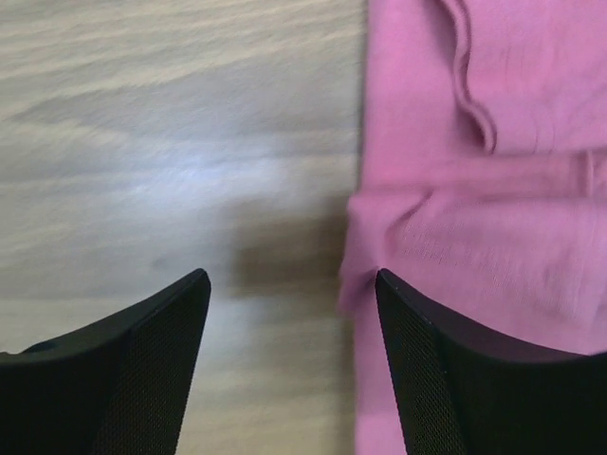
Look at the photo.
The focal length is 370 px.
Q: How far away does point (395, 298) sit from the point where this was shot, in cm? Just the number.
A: 12.0
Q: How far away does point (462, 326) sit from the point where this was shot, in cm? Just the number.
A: 8.7
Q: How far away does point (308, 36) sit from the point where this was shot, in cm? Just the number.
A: 15.4
